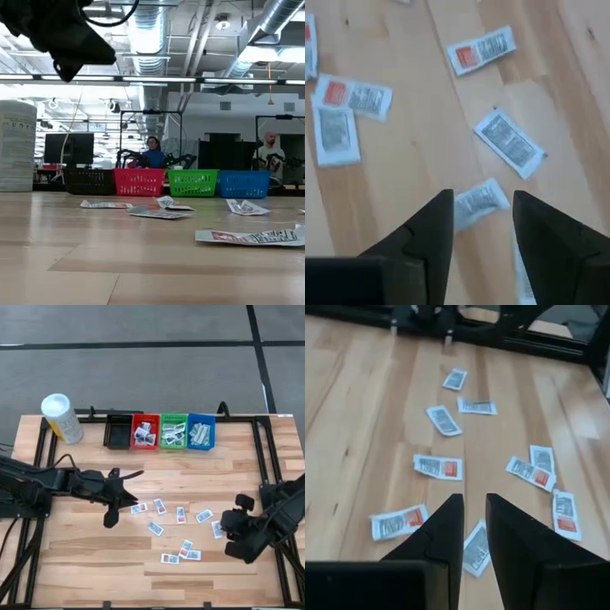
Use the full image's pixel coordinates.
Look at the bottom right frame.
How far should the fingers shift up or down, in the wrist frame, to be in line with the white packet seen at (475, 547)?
126 mm down

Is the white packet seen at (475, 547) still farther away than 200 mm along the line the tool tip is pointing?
no

